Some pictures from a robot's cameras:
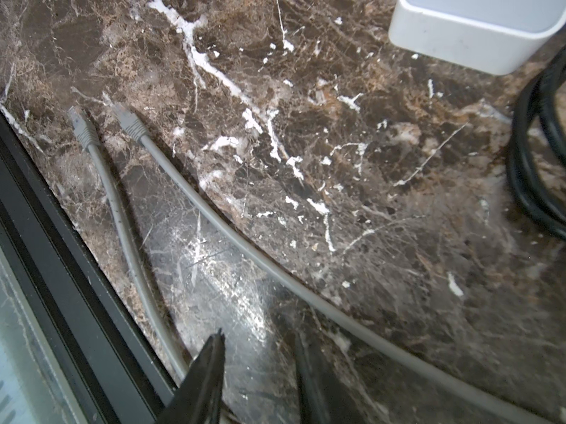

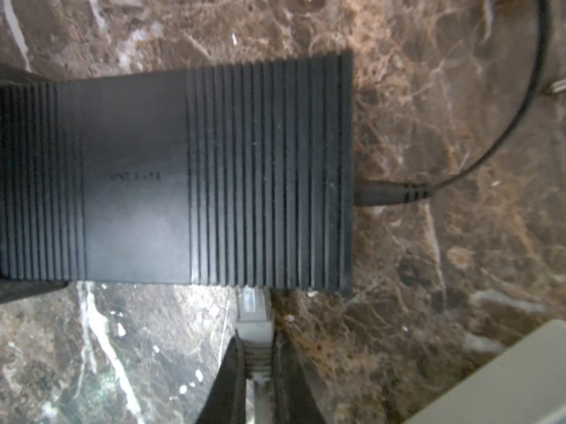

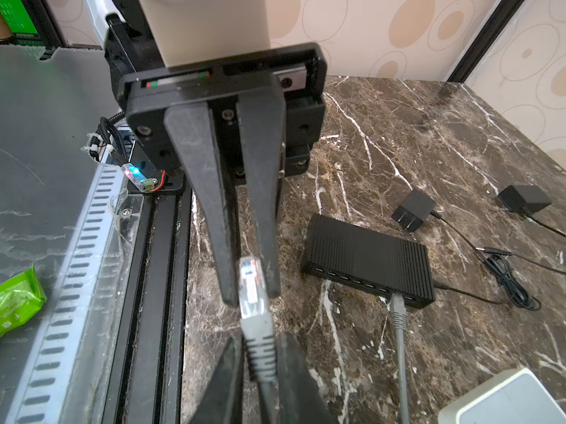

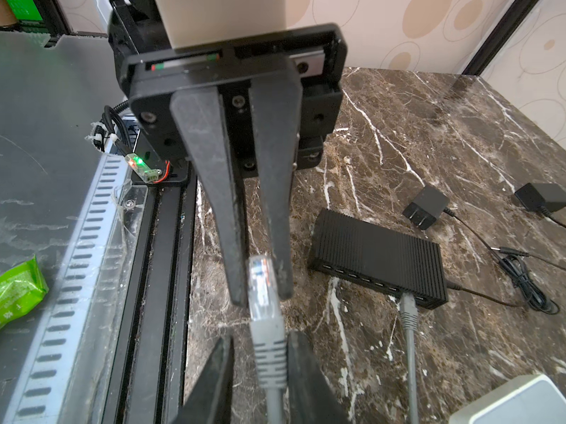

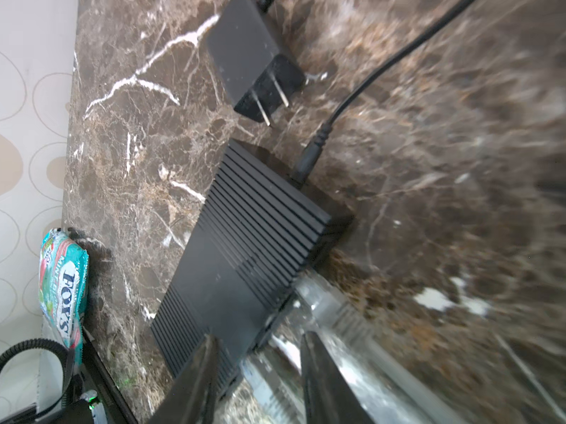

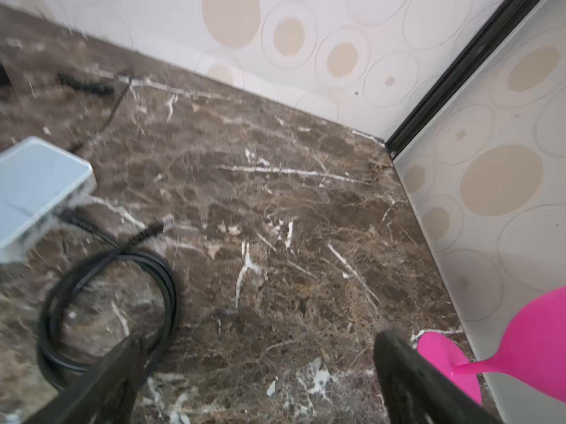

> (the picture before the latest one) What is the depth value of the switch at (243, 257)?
0.116 m
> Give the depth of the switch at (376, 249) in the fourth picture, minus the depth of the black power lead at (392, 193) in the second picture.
0.178 m
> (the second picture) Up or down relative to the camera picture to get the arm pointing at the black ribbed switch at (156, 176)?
up
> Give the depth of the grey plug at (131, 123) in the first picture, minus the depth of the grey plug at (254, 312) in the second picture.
0.078 m
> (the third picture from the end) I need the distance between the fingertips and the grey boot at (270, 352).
0.010 m
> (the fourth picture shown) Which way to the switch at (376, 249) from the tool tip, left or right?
right
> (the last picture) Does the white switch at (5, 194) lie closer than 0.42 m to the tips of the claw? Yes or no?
yes
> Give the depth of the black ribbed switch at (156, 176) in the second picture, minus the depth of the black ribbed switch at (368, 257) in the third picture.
-0.196 m
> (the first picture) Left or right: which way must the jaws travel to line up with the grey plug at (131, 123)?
left
